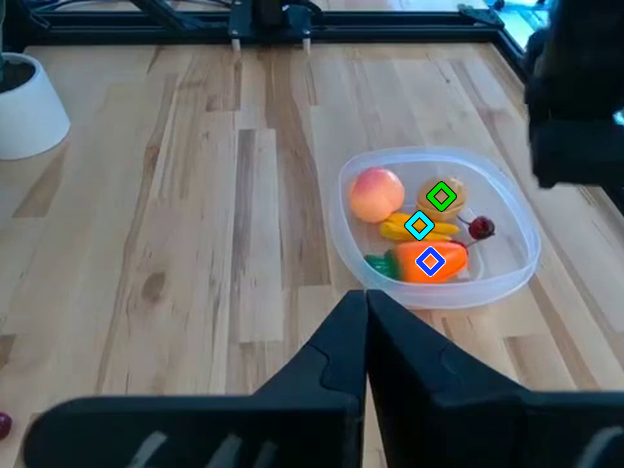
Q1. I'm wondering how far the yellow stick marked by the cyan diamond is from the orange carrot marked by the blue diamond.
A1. It's about 4.6 centimeters.

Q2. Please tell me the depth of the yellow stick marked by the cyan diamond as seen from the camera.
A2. 39.5 centimeters.

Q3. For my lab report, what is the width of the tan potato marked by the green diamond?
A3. Probably around 4.5 centimeters.

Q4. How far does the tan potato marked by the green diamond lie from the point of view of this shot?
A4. Roughly 40.1 centimeters from the viewpoint.

